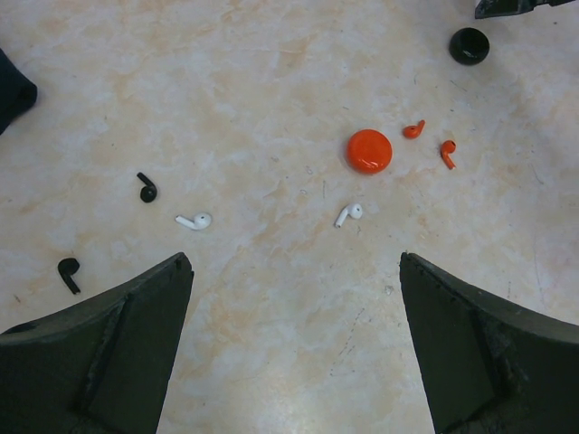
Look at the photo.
**Could you estimate how far pixel x=532, y=64 is from the camera?
Options: 0.461 metres | 0.233 metres**
0.461 metres

**If you measured from the camera, would pixel x=354, y=136 or pixel x=257, y=345 be closer?
Options: pixel x=257, y=345 | pixel x=354, y=136**
pixel x=257, y=345

**What's the distance from my viewpoint to pixel x=346, y=111?
Options: 0.638 metres | 0.401 metres**
0.401 metres

**Please report the distance between the lens and pixel x=277, y=115.
Options: 0.690 metres | 0.388 metres**
0.388 metres

**depth from camera for pixel x=235, y=96
Options: 0.272 metres | 0.191 metres | 0.552 metres | 0.387 metres**
0.387 metres

